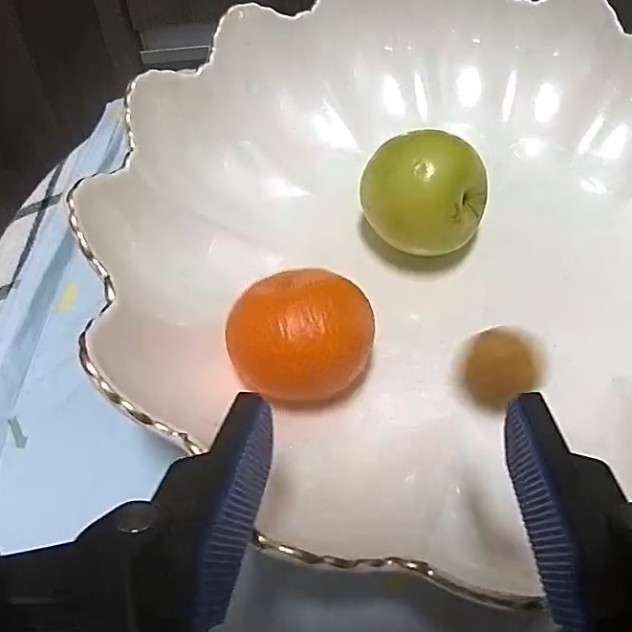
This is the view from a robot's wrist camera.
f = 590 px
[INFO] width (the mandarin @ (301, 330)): 46 mm
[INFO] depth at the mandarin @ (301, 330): 171 mm
